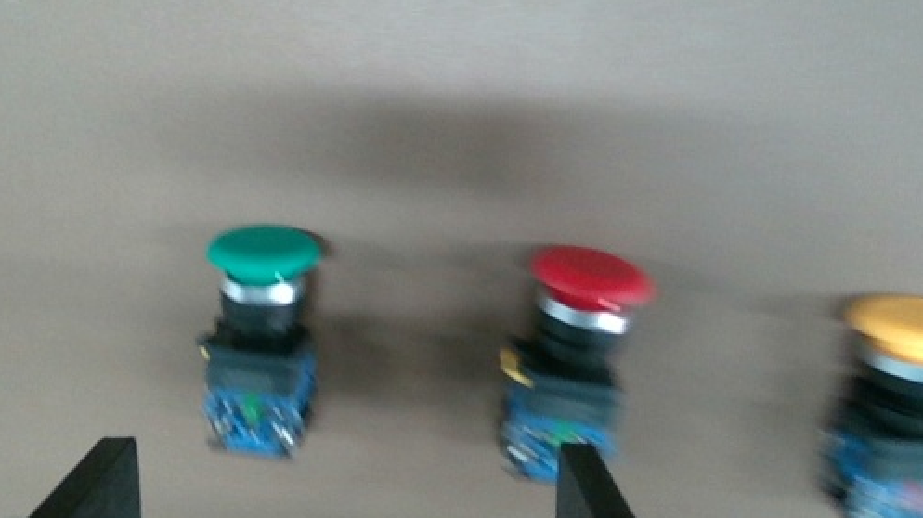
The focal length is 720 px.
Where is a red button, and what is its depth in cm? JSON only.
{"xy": [585, 279], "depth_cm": 23.9}
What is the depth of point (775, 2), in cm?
23.8
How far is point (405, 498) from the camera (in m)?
0.289
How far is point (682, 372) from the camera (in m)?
0.267
